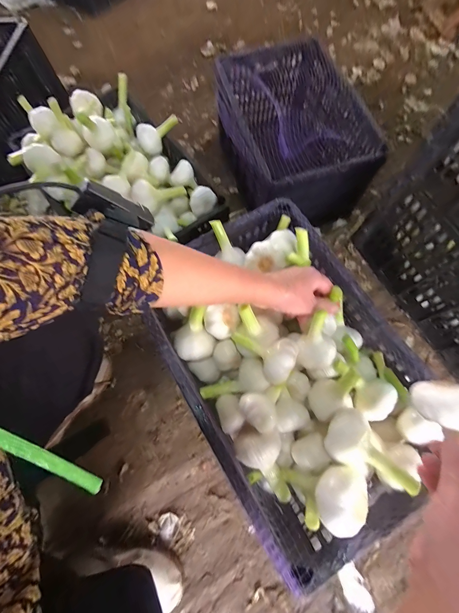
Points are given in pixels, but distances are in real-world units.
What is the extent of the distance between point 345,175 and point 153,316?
55.4 cm

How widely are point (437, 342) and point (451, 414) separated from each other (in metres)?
0.423

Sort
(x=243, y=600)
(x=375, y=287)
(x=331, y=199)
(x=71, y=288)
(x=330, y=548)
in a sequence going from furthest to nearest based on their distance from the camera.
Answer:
1. (x=331, y=199)
2. (x=375, y=287)
3. (x=243, y=600)
4. (x=330, y=548)
5. (x=71, y=288)

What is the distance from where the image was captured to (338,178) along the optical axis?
24.50 inches

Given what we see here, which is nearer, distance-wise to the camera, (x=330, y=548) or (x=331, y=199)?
(x=330, y=548)

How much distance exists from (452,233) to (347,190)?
318 mm

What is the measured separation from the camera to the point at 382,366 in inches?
15.96

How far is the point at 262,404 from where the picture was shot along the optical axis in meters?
0.334

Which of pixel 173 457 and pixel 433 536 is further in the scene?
pixel 173 457

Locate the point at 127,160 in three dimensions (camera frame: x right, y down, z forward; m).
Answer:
(-0.210, -0.300, 0.545)

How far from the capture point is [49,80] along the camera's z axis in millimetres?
1005

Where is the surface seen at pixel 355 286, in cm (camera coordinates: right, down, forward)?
(18.3, -2.9, 38.7)

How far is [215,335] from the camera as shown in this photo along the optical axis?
0.386m

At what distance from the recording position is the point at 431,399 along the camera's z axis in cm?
24.0

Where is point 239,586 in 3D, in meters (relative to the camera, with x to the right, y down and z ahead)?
(0.016, 0.480, 0.455)

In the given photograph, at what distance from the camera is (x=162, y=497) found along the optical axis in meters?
0.507

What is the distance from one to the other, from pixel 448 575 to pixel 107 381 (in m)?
0.563

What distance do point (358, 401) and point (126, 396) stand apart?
450 mm

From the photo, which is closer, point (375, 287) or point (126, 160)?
point (126, 160)

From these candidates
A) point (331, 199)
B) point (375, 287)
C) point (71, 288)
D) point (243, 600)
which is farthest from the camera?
point (331, 199)

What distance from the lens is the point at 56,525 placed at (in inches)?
19.19

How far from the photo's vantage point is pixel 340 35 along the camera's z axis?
1100mm

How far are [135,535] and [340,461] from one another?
0.422 m
